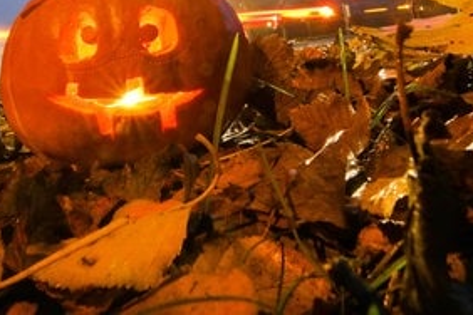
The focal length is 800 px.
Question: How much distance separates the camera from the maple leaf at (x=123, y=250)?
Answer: 53.9 cm

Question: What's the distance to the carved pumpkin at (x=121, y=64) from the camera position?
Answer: 64.4 cm

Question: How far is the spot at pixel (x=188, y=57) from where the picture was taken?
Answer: 64.4 cm

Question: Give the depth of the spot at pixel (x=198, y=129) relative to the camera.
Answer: 64.5 cm

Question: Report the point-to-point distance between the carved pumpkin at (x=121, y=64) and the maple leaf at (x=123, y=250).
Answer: 16.6 cm

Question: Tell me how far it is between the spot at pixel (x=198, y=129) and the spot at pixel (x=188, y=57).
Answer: 5.9 cm

